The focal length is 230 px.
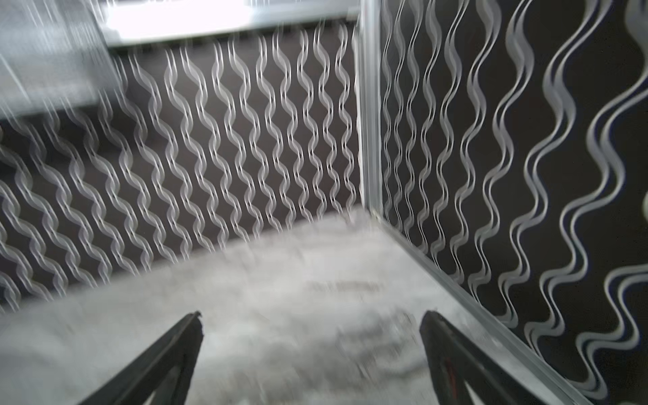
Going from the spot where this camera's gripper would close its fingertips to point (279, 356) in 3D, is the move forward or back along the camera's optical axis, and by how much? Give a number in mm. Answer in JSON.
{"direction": "forward", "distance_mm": 190}

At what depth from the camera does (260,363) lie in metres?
0.281

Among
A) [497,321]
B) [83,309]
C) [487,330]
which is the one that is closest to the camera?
[487,330]

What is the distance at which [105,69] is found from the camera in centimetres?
30.4

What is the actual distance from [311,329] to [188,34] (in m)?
0.471

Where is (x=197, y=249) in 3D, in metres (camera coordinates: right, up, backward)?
(-0.267, -0.117, -0.528)

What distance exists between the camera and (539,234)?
0.794ft

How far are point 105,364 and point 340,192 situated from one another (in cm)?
50.2

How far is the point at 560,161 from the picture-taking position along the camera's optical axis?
0.692ft

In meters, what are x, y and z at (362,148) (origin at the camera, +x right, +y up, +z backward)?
(0.125, 0.111, -0.554)

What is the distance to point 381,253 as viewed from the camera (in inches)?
16.44

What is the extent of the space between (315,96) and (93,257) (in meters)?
0.565

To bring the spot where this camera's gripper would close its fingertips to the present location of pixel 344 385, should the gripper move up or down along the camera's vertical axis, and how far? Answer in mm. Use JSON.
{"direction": "down", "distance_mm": 143}

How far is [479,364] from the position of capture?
0.065 m

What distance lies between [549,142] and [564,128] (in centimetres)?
1.6

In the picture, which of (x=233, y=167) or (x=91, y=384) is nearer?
(x=91, y=384)

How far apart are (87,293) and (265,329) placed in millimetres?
397

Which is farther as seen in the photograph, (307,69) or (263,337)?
(307,69)

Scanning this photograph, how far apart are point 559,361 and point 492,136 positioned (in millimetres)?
246

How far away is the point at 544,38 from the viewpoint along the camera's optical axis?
20.1 centimetres

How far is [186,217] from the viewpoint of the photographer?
19.68 inches

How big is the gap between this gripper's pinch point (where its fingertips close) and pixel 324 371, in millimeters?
219

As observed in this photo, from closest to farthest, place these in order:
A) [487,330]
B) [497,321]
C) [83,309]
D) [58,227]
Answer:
1. [487,330]
2. [497,321]
3. [83,309]
4. [58,227]

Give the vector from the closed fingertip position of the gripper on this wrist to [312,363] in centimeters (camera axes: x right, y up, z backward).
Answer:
(0.2, -13.8, -17.8)

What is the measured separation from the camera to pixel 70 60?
0.868 feet

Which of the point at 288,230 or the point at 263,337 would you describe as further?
the point at 288,230

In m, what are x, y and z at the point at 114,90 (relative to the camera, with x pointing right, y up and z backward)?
(-0.276, 0.138, -0.316)
